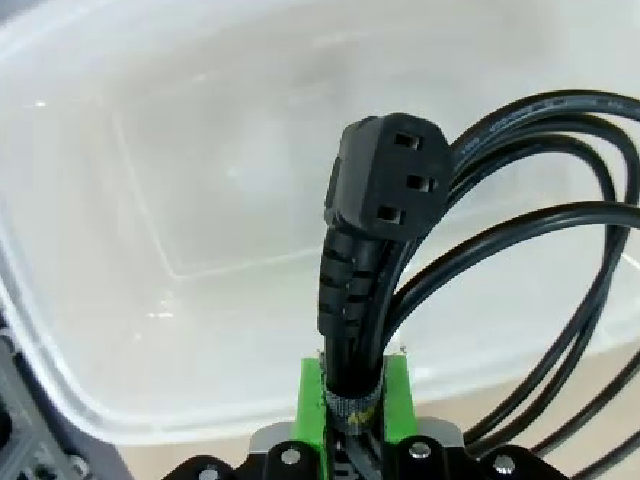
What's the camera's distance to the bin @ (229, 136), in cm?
30.3
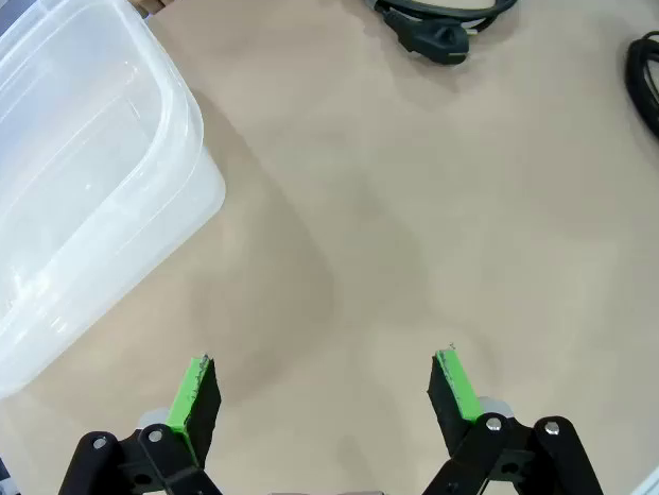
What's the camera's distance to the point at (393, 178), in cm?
25.1
